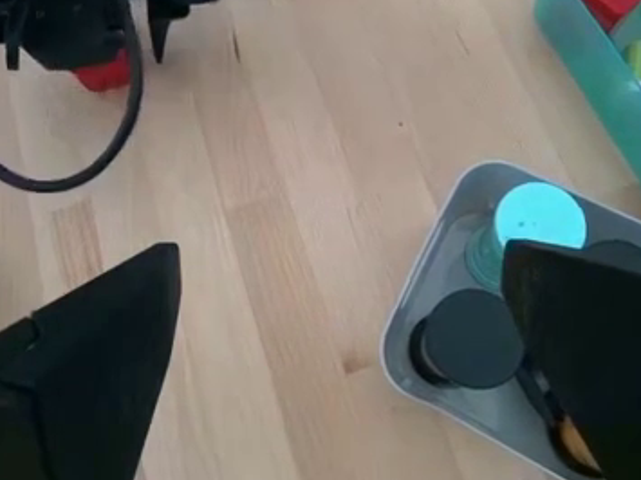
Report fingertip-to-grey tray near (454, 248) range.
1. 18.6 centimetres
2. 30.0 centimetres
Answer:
2
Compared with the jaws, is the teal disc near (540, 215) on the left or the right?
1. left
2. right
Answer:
2
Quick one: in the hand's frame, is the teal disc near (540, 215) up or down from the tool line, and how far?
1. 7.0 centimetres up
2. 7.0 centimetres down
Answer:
2
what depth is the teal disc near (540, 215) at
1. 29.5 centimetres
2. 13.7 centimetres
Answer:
1
